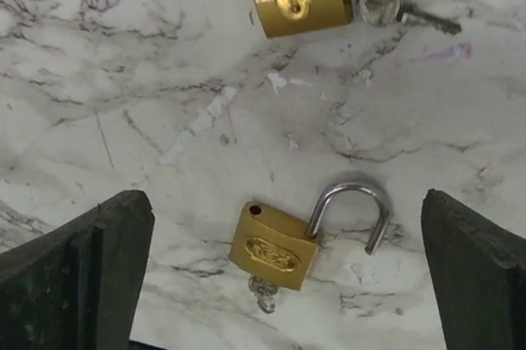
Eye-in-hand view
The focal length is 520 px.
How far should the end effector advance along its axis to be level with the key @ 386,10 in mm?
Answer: Roughly 63 mm
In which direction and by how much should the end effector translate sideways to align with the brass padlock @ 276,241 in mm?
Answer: Left 6 mm
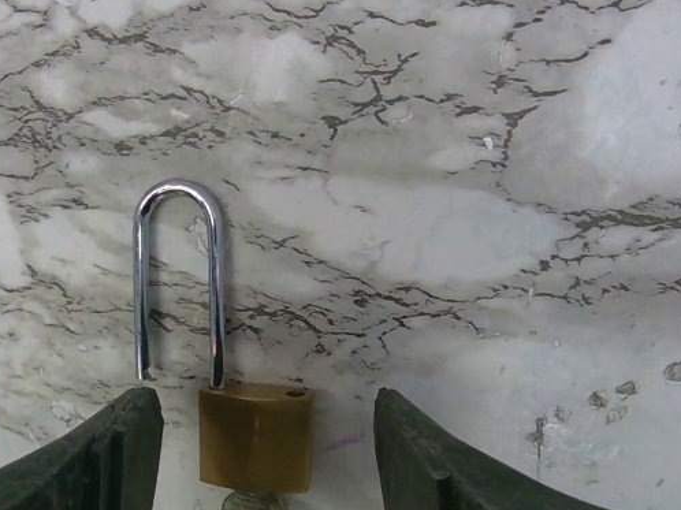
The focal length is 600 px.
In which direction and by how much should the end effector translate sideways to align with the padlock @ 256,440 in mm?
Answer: Left 2 mm
